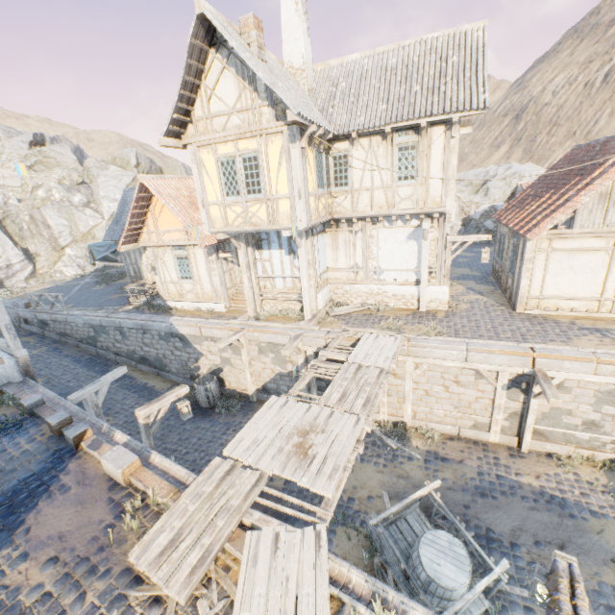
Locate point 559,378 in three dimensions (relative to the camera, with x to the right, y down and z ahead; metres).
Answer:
(7.30, 2.04, 8.90)

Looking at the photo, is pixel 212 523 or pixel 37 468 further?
pixel 37 468

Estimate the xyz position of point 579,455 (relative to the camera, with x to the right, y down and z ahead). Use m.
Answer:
(8.32, 4.53, 9.39)

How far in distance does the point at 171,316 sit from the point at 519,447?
48.9 feet

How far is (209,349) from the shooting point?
13773 mm

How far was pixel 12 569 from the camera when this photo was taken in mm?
4758

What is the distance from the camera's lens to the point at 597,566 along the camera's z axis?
22.5 ft

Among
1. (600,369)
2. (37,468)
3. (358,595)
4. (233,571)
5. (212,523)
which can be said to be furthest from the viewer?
(600,369)

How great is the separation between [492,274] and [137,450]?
1753 cm

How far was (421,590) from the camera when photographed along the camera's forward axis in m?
5.42

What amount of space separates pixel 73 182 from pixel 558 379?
51017 mm

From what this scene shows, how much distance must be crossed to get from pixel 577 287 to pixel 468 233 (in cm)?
1706

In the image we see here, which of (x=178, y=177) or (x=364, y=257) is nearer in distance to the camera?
(x=364, y=257)

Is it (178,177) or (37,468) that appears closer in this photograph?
(37,468)

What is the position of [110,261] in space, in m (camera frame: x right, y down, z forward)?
(-14.70, -3.41, 23.00)

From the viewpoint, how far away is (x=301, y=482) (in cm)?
546

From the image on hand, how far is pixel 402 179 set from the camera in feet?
37.4

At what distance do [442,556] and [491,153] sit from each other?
73.3m

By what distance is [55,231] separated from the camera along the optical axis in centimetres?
3584

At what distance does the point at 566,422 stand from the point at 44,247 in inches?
1917

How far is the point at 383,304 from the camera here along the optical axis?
13539 millimetres

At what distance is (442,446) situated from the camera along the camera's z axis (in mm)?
10336

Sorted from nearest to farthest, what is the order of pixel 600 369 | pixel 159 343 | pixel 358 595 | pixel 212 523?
pixel 358 595
pixel 212 523
pixel 600 369
pixel 159 343
